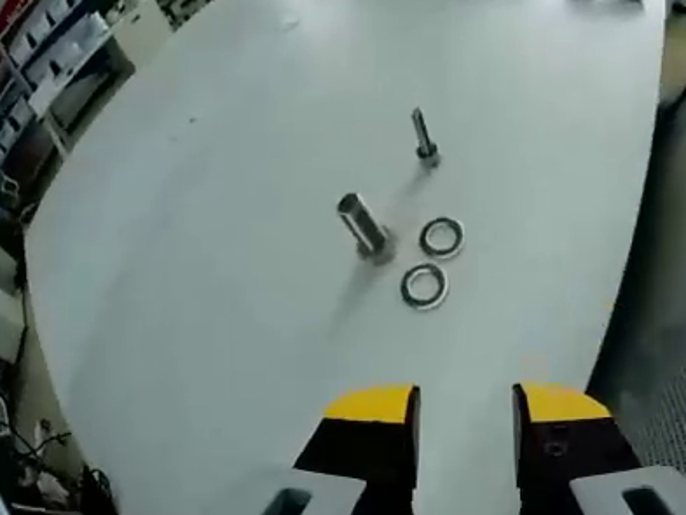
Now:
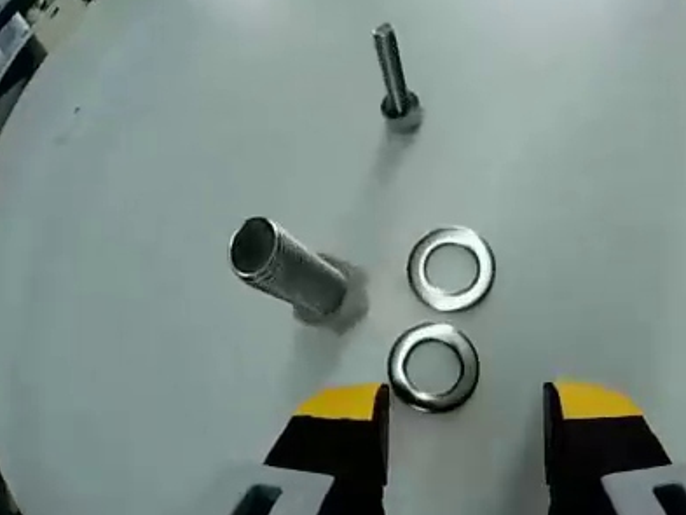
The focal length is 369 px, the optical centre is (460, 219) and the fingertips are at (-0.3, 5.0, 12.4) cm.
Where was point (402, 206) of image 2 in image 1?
[422, 207]
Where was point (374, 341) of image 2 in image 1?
[395, 271]
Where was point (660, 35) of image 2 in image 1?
[620, 112]
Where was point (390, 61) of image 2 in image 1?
[420, 129]
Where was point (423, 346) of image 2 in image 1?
[422, 275]
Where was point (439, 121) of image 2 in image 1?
[452, 164]
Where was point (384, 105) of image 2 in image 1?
[419, 150]
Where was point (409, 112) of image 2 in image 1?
[432, 155]
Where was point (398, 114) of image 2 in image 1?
[426, 155]
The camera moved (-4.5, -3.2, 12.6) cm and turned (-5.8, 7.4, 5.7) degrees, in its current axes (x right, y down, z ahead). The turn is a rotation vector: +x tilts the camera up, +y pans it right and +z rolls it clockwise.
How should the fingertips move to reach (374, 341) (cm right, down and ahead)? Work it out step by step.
Match in image 1: (395, 271)
Lens distortion: small
Without the rotation = (395, 271) rotated by (5.8, -7.4, -5.7) degrees = (349, 243)
Shift in y = 243 - 341 = -98 px
Pixels from centre = 243 - 219 = 24 px
Depth = (focal length × move down - pixels from centre × move ahead) / shift = (369 × (-3.2) - 24 × 12.6) / (-98) = (-1180.8 - 302.4) / (-98) = -1483.2 / (-98) = 15.1 cm
Right of the camera ≈ -3.7 cm
Down from the camera ≈ 5.3 cm
Offset = (right, down, depth) - fingertips = (-3.7, 5.3, 15.1) - (-0.3, 5.0, 12.4) = (-3.4, 0.3, 2.7) cm
Between the fingers? no
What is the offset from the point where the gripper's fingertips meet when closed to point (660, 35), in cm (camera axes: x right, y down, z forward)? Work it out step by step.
Match in image 1: (620, 112)
Lens distortion: too large to triangulate
Depth ≈ 21.8 cm
Right of the camera ≈ 14.8 cm
Down from the camera ≈ -13.5 cm
Offset = (right, down, depth) - fingertips = (14.8, -13.5, 21.8) - (-0.3, 5.0, 12.4) = (15.1, -18.5, 9.4) cm
Between the fingers? no
